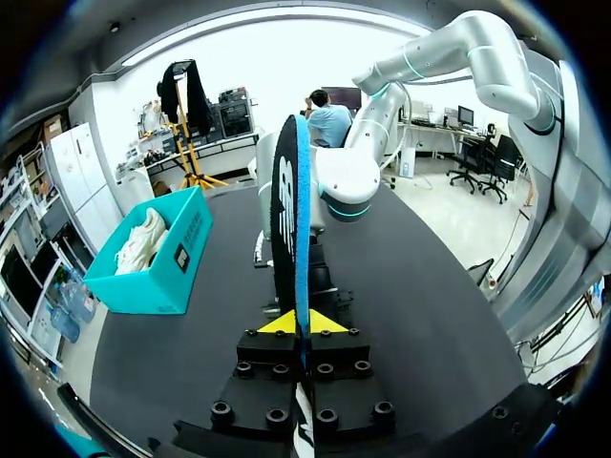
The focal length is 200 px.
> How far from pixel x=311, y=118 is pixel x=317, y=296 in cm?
205.2 centimetres
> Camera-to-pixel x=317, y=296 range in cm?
27.3 centimetres
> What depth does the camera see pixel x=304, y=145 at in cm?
8.8 centimetres
